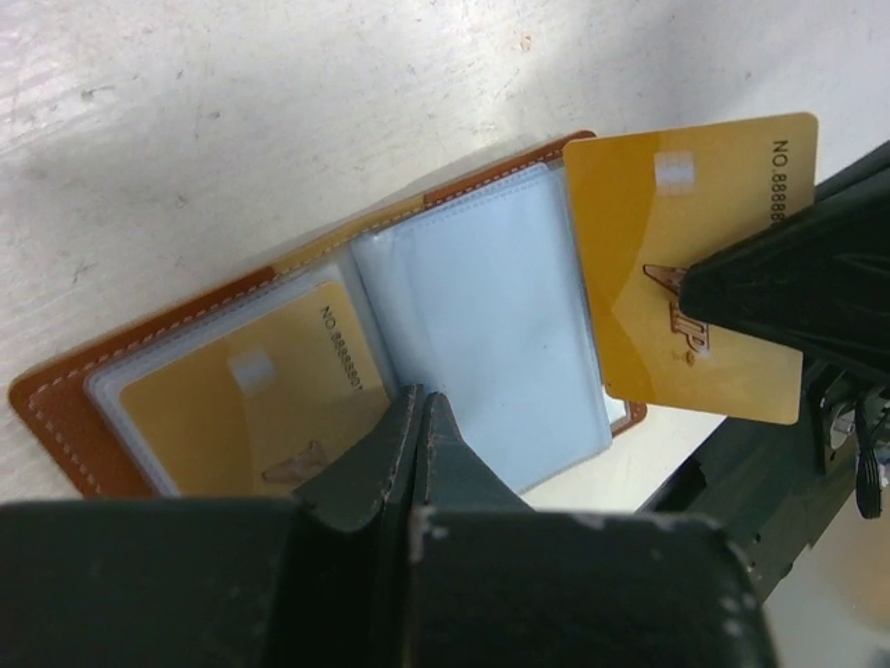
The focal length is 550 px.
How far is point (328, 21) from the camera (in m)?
0.127
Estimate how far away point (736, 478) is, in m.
0.288
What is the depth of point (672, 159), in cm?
12.5
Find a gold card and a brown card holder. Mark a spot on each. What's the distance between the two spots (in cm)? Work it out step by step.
Gold card: pixel (245, 416), depth ≈ 12.6 cm
Brown card holder: pixel (47, 397), depth ≈ 10.9 cm
Gap across the image ≈ 3.5 cm
Depth gap = 12.6 - 10.9 = 1.7 cm
Straight-line distance = sqrt(gap across the image^2 + depth gap^2) = sqrt(3.5^2 + 1.7^2) = 3.9 cm
